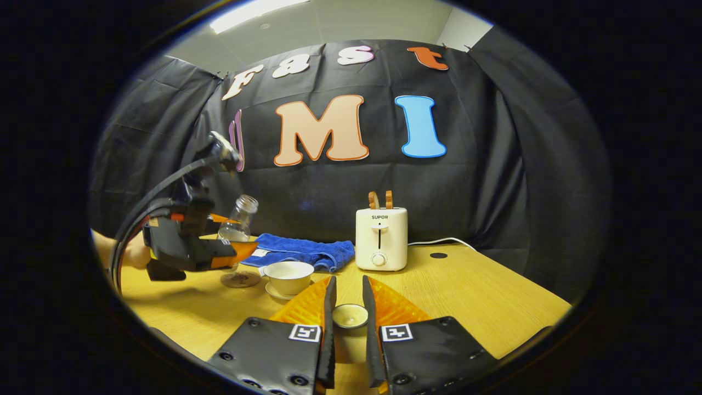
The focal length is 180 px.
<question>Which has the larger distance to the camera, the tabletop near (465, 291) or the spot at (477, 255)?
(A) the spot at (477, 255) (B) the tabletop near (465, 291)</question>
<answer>A</answer>
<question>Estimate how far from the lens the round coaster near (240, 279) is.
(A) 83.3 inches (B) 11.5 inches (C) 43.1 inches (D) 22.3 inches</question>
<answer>B</answer>
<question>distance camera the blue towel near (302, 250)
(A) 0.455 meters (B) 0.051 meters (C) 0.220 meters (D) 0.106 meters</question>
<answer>A</answer>
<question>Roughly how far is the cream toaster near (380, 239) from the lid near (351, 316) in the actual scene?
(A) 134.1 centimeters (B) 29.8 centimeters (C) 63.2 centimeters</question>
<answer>B</answer>
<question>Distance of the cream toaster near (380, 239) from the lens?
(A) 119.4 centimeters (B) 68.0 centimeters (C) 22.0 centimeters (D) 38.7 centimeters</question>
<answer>D</answer>
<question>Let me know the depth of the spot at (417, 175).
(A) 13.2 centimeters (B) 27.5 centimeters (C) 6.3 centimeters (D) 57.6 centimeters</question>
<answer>D</answer>
